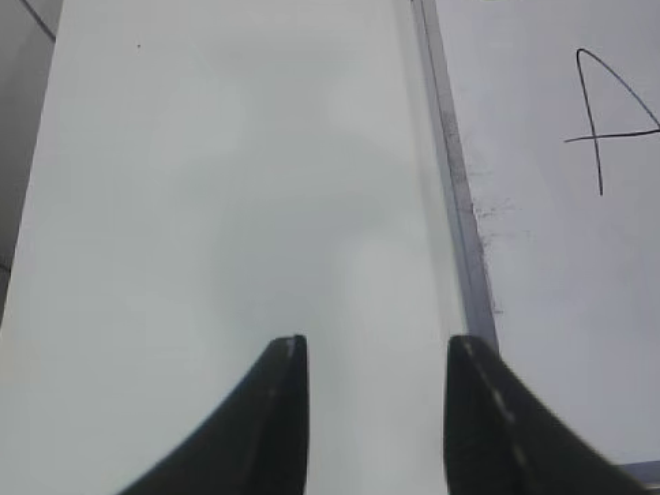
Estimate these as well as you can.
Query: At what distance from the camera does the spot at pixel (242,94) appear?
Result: 53.6 cm
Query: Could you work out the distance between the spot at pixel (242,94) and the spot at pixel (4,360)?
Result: 25.6 cm
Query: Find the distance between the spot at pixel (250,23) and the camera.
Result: 56.8 cm
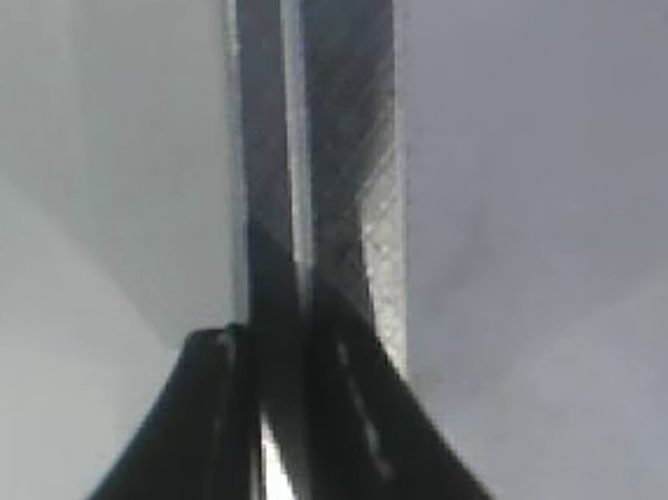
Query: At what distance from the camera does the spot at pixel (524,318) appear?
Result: 12.5 cm
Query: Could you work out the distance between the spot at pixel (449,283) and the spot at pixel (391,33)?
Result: 2.8 cm
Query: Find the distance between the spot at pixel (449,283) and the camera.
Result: 12.3 cm
